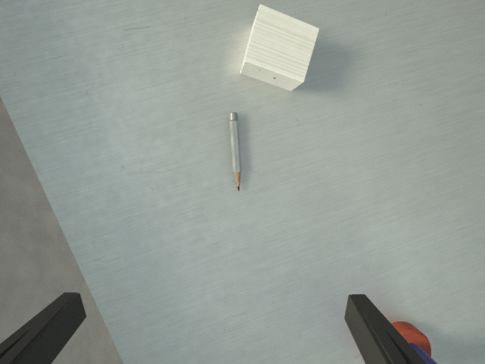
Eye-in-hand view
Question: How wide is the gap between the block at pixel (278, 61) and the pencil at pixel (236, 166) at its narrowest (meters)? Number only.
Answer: 0.045

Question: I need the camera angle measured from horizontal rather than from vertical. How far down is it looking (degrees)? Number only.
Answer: 79

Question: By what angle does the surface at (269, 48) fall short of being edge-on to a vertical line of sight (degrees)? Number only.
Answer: 90

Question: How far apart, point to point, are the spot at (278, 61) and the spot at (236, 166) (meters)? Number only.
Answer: 0.120

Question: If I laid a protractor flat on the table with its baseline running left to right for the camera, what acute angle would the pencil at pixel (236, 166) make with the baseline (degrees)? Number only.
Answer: 86

